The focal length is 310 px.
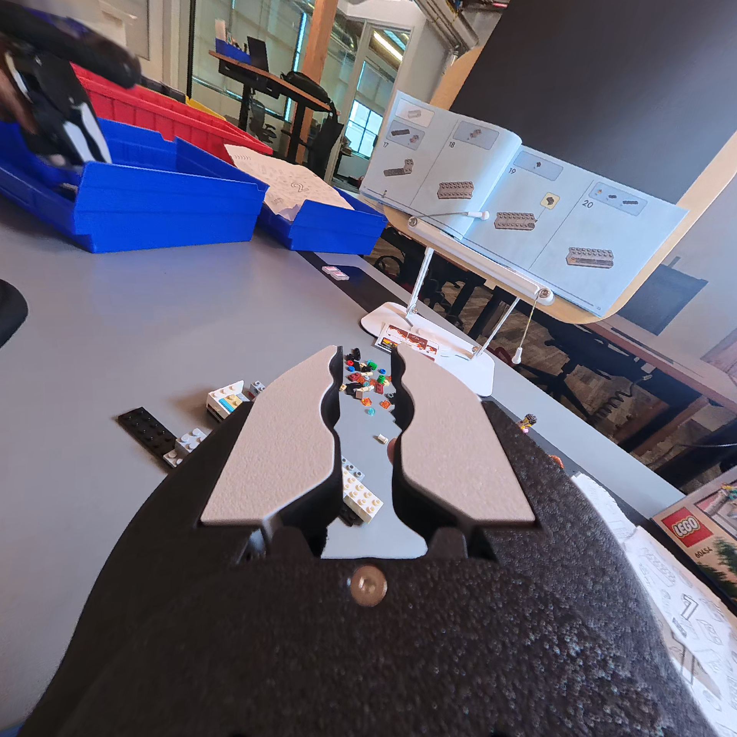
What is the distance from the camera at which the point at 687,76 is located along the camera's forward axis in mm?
313

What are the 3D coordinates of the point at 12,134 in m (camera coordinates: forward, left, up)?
(0.387, 0.446, 0.293)

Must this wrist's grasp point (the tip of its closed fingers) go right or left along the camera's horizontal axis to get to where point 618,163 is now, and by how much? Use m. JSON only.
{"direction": "right", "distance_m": 0.273}

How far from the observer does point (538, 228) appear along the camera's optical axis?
14.45 inches

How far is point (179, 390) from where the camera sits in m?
0.258

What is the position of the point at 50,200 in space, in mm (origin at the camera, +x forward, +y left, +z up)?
(325, 334, 177)

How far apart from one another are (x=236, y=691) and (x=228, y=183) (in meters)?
0.551

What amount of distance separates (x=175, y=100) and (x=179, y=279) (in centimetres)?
73.4

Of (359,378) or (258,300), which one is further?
(258,300)

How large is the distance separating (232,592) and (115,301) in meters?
0.367

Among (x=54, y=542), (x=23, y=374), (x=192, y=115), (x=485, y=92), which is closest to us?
(x=54, y=542)

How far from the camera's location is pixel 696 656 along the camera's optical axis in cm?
23.3

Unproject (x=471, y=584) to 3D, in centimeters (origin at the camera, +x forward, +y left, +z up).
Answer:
(5.0, -1.7, -3.5)

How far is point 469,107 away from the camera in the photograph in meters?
0.393

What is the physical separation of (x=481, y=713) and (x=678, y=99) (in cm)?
52.0

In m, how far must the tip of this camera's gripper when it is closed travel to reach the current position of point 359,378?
0.220

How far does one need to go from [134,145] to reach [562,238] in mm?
661

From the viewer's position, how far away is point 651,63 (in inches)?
12.71

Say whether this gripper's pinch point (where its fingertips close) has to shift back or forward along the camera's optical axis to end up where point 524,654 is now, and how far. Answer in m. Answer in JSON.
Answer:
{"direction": "back", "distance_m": 0.102}

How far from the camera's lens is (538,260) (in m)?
0.368

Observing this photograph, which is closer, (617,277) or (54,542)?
(54,542)

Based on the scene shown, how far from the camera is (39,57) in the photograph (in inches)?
12.09

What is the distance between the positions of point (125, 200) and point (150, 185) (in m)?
0.034

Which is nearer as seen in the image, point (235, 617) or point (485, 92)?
point (235, 617)

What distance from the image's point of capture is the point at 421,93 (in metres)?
4.397

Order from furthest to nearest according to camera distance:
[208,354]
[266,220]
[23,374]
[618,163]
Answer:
[266,220] → [618,163] → [208,354] → [23,374]

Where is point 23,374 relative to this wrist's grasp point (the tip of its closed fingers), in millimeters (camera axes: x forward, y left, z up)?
(74, 243, -12)
